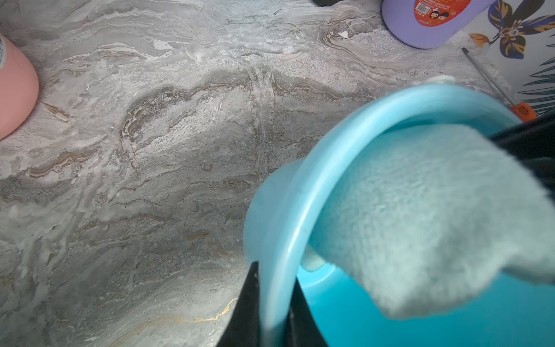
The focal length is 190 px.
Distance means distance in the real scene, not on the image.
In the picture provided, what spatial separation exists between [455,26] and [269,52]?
32.2cm

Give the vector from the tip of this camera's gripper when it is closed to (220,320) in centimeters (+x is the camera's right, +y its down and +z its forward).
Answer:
(-6.1, 11.8, 12.9)

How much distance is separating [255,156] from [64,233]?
251mm

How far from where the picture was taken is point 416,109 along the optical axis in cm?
6.4

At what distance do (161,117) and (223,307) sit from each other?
24.5cm

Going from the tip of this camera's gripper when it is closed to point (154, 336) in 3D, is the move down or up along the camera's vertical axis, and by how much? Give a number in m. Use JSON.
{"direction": "down", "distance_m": 0.128}

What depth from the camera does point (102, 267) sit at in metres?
0.23

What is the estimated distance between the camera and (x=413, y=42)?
0.36 m

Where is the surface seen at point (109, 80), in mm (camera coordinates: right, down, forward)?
(-232, -111, 274)

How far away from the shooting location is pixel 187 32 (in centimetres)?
29.4

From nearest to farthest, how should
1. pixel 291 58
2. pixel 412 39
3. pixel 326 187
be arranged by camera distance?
1. pixel 326 187
2. pixel 291 58
3. pixel 412 39

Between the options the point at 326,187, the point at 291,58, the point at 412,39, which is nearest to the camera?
the point at 326,187

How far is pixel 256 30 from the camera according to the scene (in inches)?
12.67

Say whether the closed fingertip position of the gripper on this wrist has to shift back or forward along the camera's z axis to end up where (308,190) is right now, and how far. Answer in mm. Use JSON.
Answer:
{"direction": "back", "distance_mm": 34}

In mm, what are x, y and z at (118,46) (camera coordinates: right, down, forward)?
(-227, -161, 283)

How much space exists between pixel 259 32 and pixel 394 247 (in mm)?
354

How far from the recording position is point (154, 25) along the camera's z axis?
29.2cm

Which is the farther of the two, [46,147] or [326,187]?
[46,147]

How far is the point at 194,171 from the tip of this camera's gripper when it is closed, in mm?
207

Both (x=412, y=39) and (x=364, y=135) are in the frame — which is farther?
(x=412, y=39)

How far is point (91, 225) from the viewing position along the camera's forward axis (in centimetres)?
23.9

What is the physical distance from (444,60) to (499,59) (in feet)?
0.39

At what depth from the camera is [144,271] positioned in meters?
0.23

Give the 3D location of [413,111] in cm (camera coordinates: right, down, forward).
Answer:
(4.6, -1.6, 6.4)

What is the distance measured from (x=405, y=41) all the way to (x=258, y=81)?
0.953 feet

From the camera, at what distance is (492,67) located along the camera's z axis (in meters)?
0.38

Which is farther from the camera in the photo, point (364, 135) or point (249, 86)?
point (249, 86)
